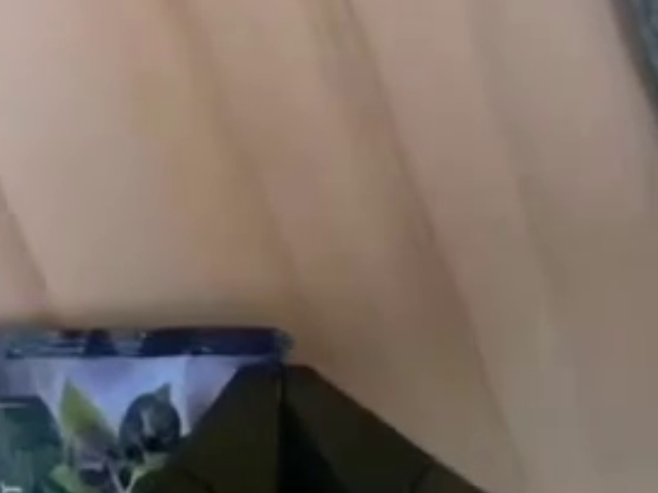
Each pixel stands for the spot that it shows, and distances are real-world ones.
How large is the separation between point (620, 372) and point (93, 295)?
0.244 feet

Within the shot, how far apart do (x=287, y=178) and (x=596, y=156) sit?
38mm

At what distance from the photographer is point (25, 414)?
0.11m

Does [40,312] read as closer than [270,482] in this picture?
No

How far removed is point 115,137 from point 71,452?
4.8 centimetres

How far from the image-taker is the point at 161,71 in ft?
0.34

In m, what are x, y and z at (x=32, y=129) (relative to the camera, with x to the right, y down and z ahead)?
(-0.042, -0.017, 0.107)

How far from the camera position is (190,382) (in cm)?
10.9

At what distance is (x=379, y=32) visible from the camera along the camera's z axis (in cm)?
10.0

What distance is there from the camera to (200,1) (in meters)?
0.10

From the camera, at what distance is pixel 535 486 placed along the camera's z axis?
11.8 centimetres

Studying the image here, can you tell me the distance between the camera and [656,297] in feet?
0.35

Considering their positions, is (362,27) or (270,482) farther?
(362,27)

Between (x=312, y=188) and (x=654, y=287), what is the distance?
0.04 metres

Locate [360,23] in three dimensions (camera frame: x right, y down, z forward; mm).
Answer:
(3, -27, 99)

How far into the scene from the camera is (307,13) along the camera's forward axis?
9.9 cm

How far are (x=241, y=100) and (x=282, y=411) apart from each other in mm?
41

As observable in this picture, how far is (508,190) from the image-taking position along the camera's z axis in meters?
0.10

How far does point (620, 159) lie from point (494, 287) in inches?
0.87

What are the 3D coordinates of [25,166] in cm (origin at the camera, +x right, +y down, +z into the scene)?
(-4.4, -1.2, 10.8)
